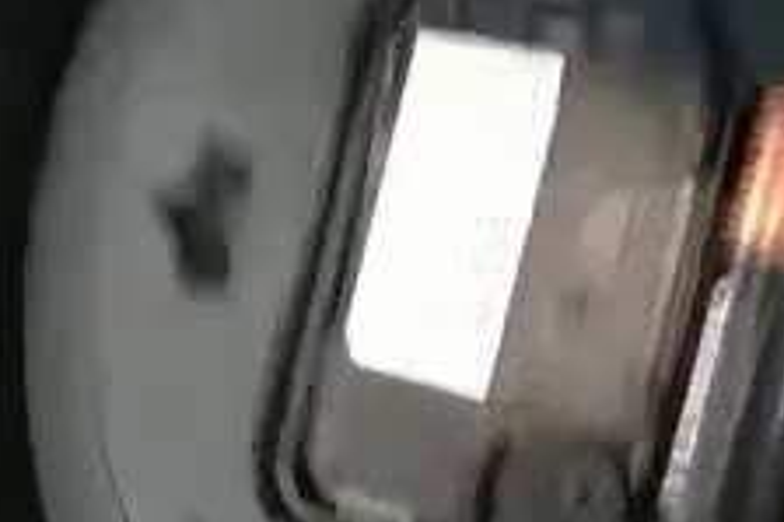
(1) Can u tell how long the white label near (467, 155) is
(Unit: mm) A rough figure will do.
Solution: 41 mm
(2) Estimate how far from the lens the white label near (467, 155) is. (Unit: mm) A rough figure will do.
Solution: 133 mm
